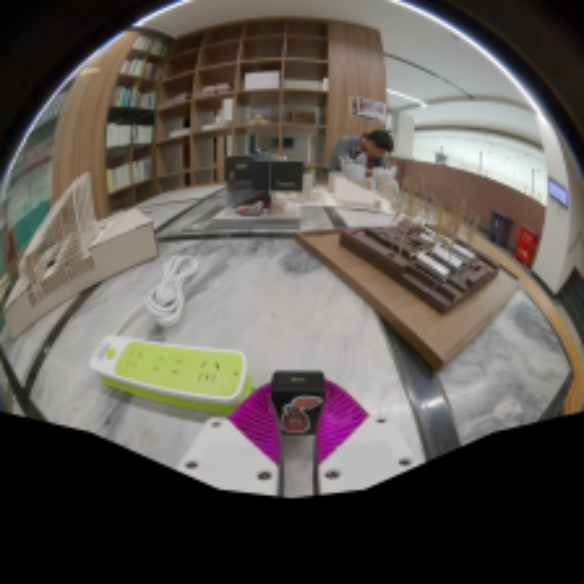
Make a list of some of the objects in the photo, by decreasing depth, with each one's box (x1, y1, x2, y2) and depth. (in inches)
brown architectural model: [339, 219, 498, 313], 13.7 in
wooden board: [297, 229, 519, 370], 10.6 in
green white power strip: [89, 336, 256, 415], 7.4 in

